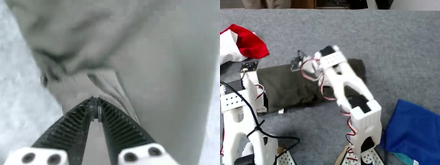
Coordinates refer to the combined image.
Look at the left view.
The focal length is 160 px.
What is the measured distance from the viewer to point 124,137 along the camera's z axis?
9.0cm

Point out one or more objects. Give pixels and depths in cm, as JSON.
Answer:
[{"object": "olive shirt", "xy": [165, 51], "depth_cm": 13.5}]

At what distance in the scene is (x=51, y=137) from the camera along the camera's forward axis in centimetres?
8.6

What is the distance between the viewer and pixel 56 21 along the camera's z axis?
125 mm

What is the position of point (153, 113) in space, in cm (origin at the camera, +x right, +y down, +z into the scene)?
(4.6, 3.4, 15.8)

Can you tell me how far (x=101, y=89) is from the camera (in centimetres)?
14.8

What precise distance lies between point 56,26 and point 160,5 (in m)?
0.083

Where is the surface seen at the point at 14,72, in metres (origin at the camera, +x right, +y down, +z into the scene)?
(-0.089, -0.007, 0.150)

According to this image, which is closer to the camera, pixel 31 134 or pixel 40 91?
pixel 40 91

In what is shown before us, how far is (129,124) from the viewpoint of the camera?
0.099 metres

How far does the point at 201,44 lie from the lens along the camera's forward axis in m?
0.129

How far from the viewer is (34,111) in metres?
0.171

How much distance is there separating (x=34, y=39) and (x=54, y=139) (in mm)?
86

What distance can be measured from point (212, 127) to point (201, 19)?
120 millimetres

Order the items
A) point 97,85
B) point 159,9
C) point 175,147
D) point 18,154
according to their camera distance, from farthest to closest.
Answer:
1. point 175,147
2. point 97,85
3. point 159,9
4. point 18,154

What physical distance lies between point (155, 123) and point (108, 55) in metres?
0.087

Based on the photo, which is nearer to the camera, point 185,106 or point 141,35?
point 141,35

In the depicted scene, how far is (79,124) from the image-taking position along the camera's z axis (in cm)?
9.8
